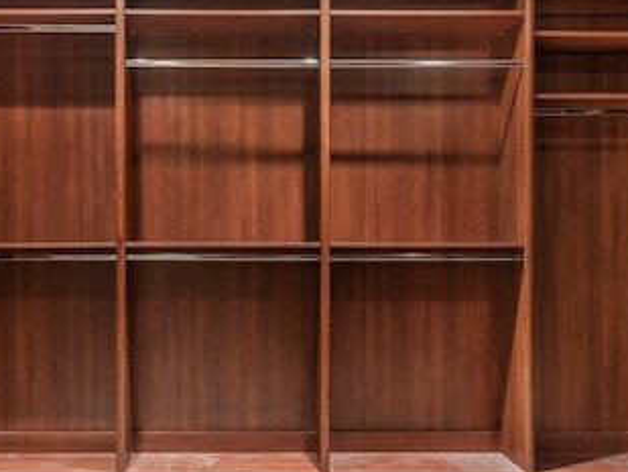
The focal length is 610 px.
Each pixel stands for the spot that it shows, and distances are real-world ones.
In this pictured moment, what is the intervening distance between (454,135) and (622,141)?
853 mm

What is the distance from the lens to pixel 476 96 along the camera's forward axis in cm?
325

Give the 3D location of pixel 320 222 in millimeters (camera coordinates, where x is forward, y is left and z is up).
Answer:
(2929, -14, 61)

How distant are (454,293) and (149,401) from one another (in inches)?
64.9

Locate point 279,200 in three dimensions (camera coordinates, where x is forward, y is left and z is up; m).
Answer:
(3.14, 0.19, 0.18)

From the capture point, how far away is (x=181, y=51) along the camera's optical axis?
304 centimetres

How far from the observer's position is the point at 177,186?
10.1ft

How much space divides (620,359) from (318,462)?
1.66m

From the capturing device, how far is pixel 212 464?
284cm

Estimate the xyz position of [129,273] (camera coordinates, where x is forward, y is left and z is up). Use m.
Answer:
(2.96, 0.93, -0.19)

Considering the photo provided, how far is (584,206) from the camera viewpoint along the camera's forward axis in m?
3.33

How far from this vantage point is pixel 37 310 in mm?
2932

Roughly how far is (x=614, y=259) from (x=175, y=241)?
88.3 inches

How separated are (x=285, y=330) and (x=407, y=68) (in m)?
1.44

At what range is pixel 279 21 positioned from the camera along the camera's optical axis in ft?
9.61

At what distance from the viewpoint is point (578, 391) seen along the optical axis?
3.32 metres

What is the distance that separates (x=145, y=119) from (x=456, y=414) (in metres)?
2.18

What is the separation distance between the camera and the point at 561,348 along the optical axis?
3.32 m
